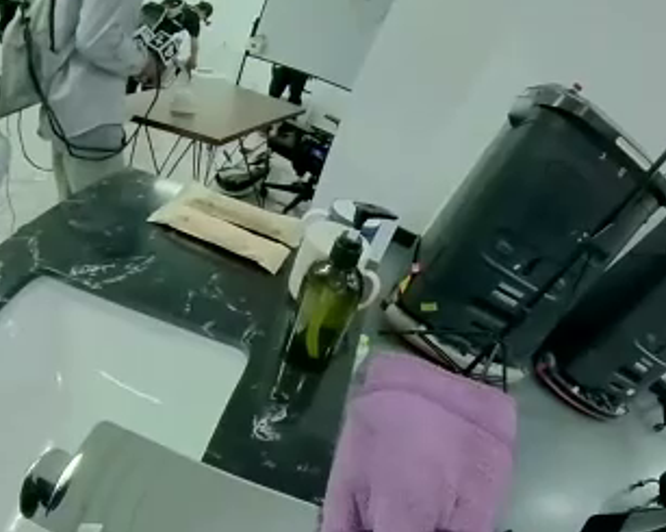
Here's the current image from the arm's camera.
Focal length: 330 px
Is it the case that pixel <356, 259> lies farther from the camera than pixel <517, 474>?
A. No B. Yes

A.

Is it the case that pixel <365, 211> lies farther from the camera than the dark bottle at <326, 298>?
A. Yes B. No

A.

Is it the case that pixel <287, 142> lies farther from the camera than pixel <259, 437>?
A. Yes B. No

A.

